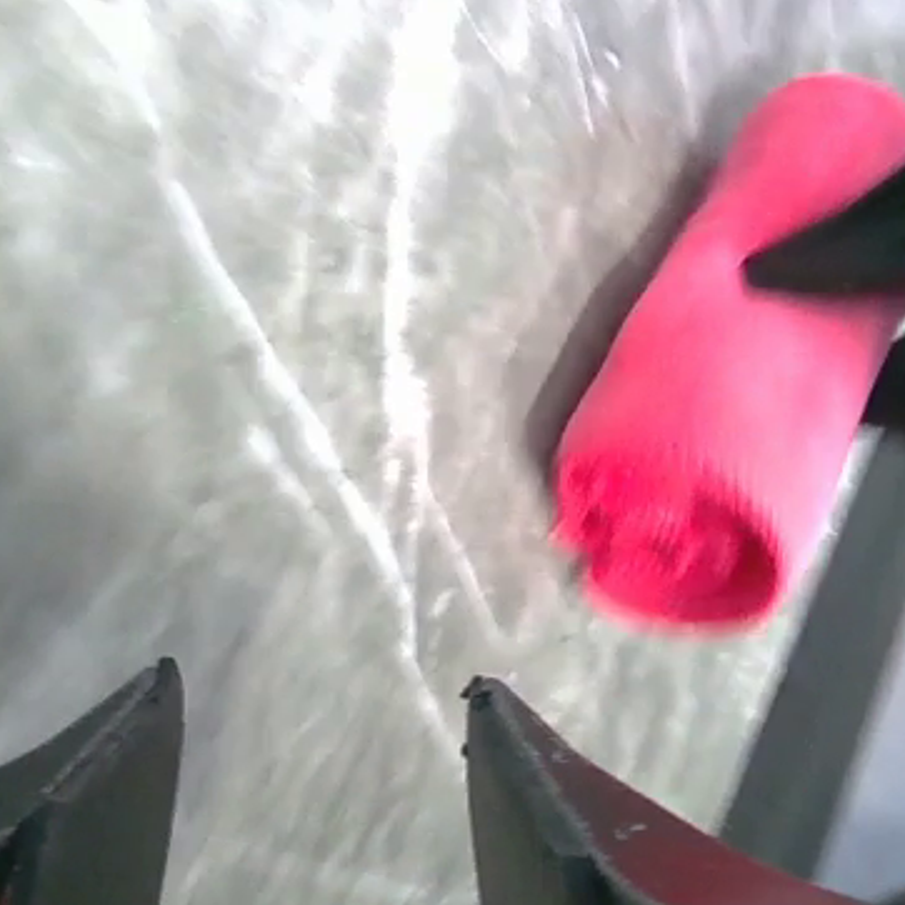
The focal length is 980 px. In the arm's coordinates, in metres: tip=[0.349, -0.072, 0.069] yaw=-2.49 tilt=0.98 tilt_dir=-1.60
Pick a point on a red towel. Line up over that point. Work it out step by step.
Red towel: at (703, 448)
Going straight down, the gripper lands at: (133, 628)
Error right in the image ≈ 0.126 m
Error up in the image ≈ 0.033 m
Image right, in the arm's axes = (cos(yaw), sin(yaw)) = (cos(-2.49), sin(-2.49)) = (-0.795, -0.606)
Image up, in the arm's axes = (-sin(yaw), cos(yaw)) = (0.606, -0.795)
Move = error right × image right + error up × image up = 0.126 × (-0.795, -0.606) + 0.033 × (0.606, -0.795) = (-0.080, -0.103) m
Target = tip + move = (0.349, -0.072) + (-0.080, -0.103) = (0.269, -0.175) m
Distance to move = √((-0.080)² + (-0.103)²) = 0.130 m
Lined up before moving (within 0.02 m)? 0.130 ≥ 0.02, so no
